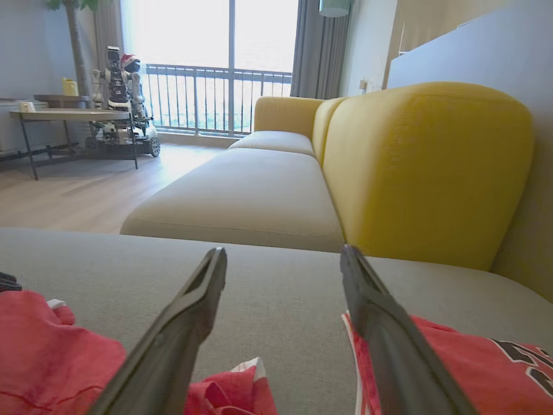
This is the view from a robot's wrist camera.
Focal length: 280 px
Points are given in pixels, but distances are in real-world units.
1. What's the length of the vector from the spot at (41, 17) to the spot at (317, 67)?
roughly 2685 mm
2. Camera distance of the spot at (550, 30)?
roughly 487 mm
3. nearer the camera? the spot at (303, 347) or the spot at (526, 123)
the spot at (303, 347)
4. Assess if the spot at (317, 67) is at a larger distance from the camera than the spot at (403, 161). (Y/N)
Y
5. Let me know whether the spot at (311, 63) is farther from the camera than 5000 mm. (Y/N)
N
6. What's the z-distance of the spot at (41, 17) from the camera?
roughly 2514 mm
